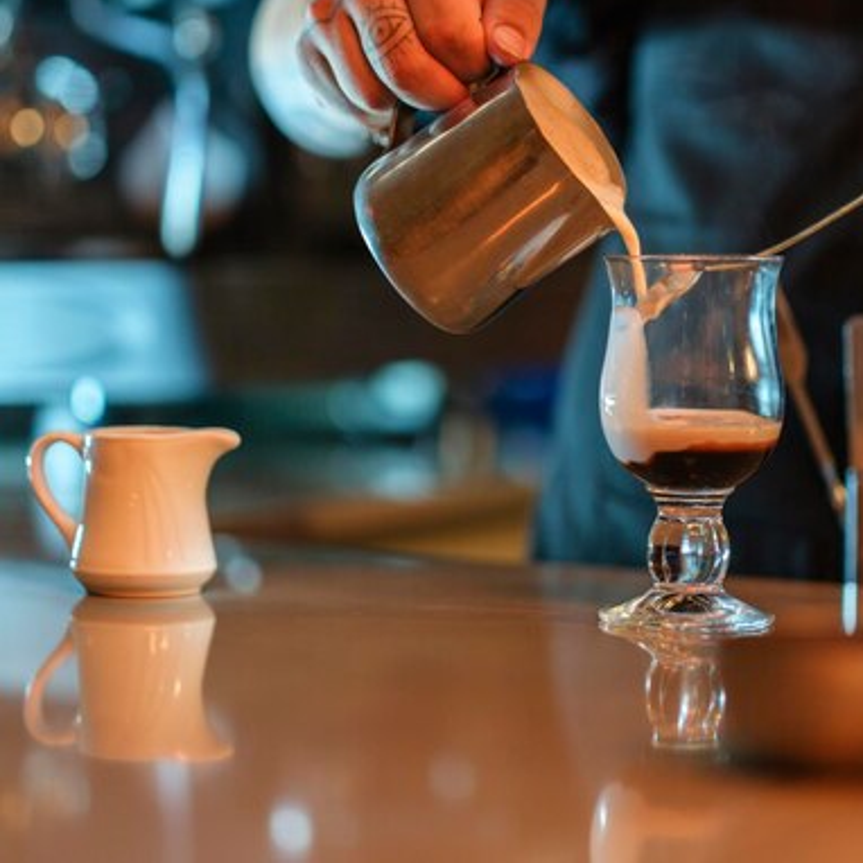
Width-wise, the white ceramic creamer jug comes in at 0.08 metres.
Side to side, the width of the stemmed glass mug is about 0.07 metres.
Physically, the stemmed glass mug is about 0.15 metres in length.
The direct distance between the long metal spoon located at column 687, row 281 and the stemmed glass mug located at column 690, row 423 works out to 0.06 metres.
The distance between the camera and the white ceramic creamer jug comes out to 1.32 metres.
